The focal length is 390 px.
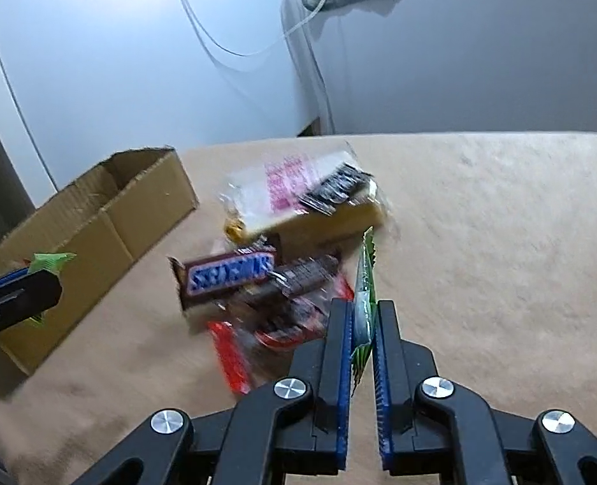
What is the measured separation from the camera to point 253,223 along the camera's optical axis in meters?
0.273

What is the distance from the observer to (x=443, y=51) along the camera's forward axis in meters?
0.669

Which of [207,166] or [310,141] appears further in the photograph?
[207,166]

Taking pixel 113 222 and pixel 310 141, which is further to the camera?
pixel 310 141

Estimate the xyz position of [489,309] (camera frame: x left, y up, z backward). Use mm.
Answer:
(-100, -37, -190)

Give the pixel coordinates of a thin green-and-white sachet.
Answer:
(365, 294)

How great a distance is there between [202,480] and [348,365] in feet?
0.147

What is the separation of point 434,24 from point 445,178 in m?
0.520

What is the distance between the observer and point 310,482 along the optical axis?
0.148 meters

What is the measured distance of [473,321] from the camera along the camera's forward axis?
7.42 inches

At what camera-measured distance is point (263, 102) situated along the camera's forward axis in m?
0.755

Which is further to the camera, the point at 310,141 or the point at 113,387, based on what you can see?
the point at 310,141

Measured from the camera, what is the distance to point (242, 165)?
45.3cm

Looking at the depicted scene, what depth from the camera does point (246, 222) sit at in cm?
27.5

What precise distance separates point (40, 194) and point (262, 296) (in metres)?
0.373

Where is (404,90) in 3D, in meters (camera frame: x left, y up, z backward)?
(-0.220, 0.321, -0.766)

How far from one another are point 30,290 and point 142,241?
7.87 inches

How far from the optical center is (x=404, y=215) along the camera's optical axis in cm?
28.1
